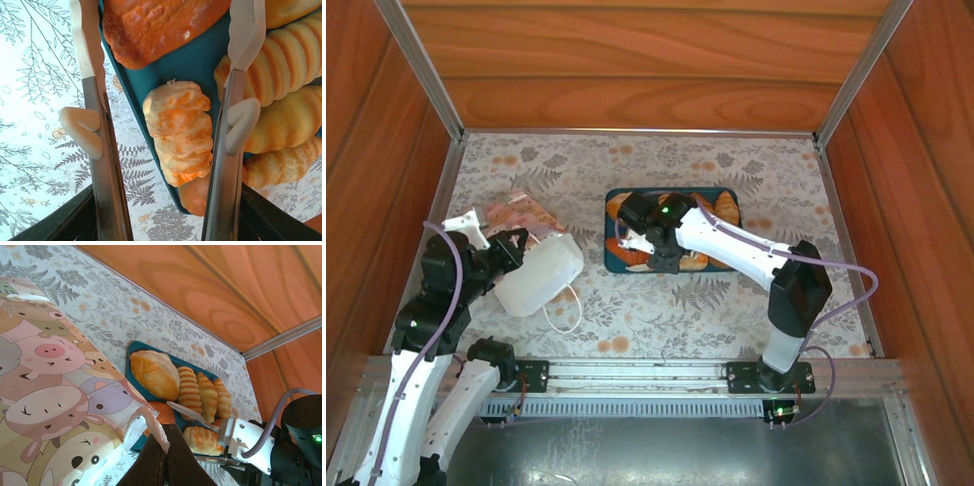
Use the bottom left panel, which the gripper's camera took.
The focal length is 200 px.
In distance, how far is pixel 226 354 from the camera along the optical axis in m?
0.860

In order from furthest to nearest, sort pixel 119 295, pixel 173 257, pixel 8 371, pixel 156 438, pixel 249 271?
pixel 249 271, pixel 173 257, pixel 119 295, pixel 8 371, pixel 156 438

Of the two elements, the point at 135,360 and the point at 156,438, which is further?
the point at 135,360

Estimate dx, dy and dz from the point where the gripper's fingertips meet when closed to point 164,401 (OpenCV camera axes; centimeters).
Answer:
(0.7, 5.5, 38.2)

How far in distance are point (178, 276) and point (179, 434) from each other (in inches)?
26.10

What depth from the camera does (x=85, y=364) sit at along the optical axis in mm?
194

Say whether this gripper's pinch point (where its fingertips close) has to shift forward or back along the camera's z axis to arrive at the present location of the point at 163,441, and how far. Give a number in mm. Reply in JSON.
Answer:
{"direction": "back", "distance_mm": 23}

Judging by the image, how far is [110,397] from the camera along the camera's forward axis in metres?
0.176

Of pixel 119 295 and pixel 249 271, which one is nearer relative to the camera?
pixel 119 295

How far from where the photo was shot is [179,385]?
482 millimetres

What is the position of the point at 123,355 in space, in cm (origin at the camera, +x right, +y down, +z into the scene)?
(-9.0, -2.4, 47.1)

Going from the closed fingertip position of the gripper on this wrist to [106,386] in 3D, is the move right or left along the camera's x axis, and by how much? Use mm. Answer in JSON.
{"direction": "left", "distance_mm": 53}

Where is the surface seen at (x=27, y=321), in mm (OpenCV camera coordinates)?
(-140, -46, 204)

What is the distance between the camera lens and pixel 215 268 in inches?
25.08

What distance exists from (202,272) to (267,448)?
0.564 m

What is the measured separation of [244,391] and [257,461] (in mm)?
593

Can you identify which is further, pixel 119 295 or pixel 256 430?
pixel 119 295

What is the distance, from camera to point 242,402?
2.518ft

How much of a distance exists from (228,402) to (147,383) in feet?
0.976

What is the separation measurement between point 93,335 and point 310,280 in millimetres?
745

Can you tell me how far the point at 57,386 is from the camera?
16.0 cm

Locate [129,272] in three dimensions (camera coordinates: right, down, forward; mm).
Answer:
(-101, -299, 630)

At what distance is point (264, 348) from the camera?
0.951m

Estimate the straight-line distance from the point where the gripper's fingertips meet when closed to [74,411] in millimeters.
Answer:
87

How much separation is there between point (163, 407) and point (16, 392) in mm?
316

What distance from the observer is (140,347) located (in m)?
0.515

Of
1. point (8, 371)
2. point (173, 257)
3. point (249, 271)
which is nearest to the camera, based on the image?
point (8, 371)
